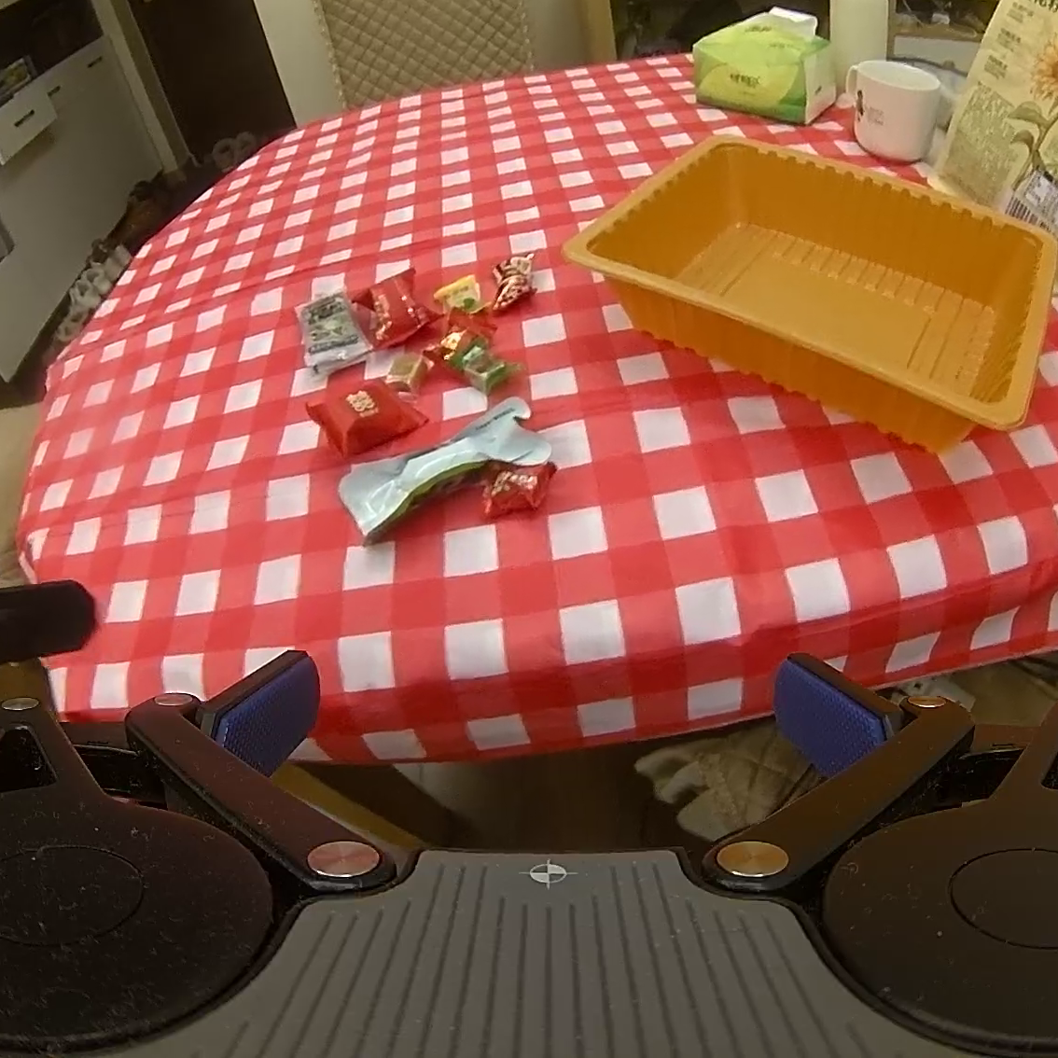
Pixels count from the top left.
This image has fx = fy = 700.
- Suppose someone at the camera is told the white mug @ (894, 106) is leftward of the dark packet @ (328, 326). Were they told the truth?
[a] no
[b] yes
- a
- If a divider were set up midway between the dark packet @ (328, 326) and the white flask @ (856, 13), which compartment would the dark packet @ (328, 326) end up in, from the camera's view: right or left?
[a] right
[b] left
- b
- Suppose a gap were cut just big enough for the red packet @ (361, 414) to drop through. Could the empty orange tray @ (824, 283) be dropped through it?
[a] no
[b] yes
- a
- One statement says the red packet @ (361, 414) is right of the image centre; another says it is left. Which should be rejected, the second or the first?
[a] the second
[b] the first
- b
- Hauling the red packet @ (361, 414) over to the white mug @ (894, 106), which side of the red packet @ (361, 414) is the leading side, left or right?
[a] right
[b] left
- a
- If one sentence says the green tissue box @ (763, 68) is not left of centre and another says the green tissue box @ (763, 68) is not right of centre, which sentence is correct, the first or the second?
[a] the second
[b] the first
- b
